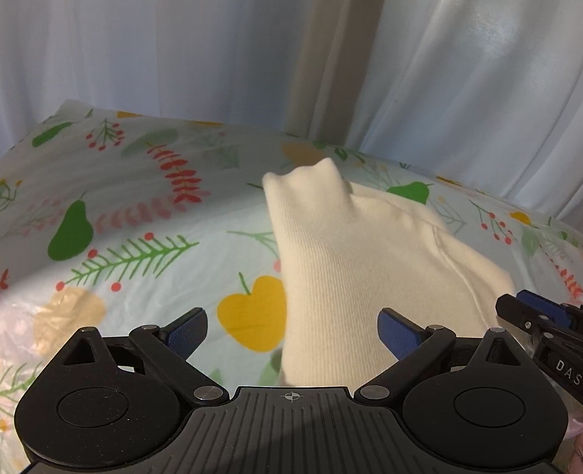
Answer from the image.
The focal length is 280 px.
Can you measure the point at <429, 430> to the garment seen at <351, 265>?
15.8cm.
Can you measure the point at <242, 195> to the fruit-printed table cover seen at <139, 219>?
11.3cm.
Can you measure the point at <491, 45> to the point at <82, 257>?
57.5cm.
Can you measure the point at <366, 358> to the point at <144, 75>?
48.2cm.
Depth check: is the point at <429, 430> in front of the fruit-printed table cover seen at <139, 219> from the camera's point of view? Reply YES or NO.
YES.
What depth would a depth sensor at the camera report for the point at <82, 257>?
21.3cm.
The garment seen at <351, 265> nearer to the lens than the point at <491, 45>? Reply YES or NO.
YES.
